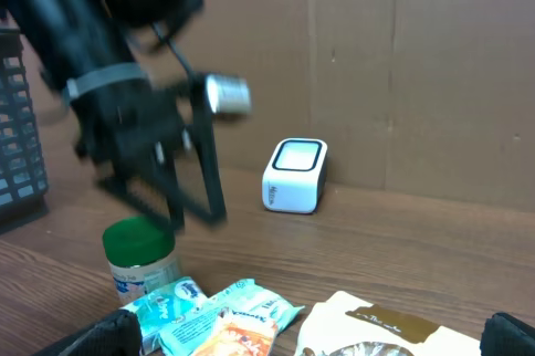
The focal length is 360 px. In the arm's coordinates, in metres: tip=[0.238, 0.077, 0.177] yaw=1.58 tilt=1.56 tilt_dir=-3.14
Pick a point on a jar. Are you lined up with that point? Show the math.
Jar: pixel (138, 244)
Spot straight below the gripper: below the picture
Offset right in the picture: about -0.170 m
Offset up in the picture: about 0.219 m
Picture right, in the arm's axes = (cos(yaw), sin(yaw)) = (cos(1.58), sin(1.58)) = (-0.009, 1.000)
Picture up, in the arm's axes = (-sin(yaw), cos(yaw)) = (-1.000, -0.009)
Move = offset right * picture right + offset up * picture up = -0.170 * (-0.009, 1.000) + 0.219 * (-1.000, -0.009) = (-0.217, -0.172) m
Goal = tip + move = (0.238, 0.077) + (-0.217, -0.172) = (0.021, -0.095) m
Distance to move = sqrt((-0.217)^2 + (-0.172)^2) = 0.277 m
Lined up (within 0.02 m)? 0.277 >= 0.02, so no
